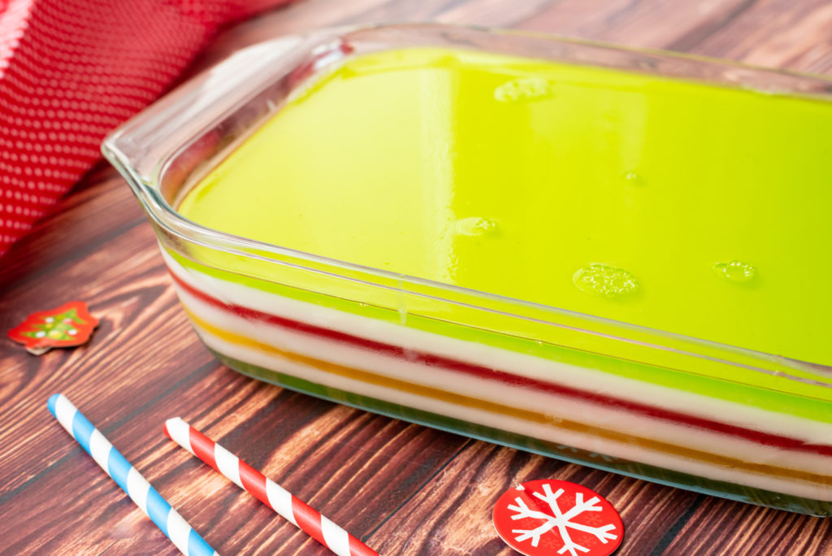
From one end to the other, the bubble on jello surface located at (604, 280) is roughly 2.0 cm.
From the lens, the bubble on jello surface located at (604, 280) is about 37.1 cm away.
